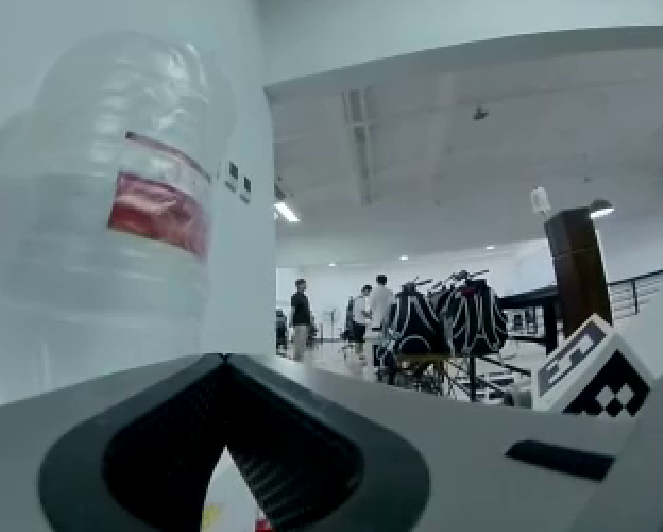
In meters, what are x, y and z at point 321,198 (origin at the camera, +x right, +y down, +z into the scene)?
(-0.148, -1.194, 5.754)

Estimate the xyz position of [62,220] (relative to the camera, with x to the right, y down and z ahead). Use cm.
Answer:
(-22.4, -3.0, 20.7)

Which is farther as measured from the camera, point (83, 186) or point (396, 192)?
point (396, 192)

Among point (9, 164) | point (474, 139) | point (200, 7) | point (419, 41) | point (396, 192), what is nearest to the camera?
point (9, 164)

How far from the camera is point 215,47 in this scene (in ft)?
3.11

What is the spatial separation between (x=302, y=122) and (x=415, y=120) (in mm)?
1410

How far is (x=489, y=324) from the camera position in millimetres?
1993

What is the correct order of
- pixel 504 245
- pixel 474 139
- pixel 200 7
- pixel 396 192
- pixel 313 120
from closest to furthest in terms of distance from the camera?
pixel 200 7 → pixel 313 120 → pixel 474 139 → pixel 396 192 → pixel 504 245

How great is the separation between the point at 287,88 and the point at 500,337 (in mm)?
1926

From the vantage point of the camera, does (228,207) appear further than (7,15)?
Yes

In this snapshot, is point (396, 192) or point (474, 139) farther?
point (396, 192)

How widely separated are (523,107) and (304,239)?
15.196 feet

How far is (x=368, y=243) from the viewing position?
22.560 feet

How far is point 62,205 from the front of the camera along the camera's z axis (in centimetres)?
20.7

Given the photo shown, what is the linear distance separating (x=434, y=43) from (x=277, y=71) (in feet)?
2.85

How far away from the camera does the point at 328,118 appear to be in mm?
3679

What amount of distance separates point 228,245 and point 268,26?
1.54 metres

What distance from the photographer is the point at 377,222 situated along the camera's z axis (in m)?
6.37

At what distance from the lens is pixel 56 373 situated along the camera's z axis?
0.20 m

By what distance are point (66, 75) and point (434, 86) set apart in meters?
3.78

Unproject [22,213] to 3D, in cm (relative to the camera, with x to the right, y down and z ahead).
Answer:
(-27.1, -3.4, 19.7)

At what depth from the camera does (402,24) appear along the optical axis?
149.1 cm

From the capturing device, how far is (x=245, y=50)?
1287 millimetres
